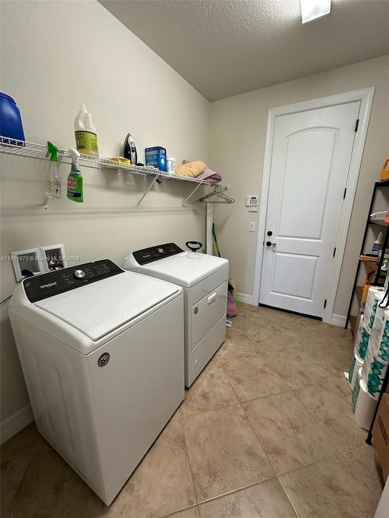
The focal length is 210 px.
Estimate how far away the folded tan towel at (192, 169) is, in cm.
210.7
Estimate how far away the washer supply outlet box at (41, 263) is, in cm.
120.9
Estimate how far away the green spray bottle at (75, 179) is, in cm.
110.4
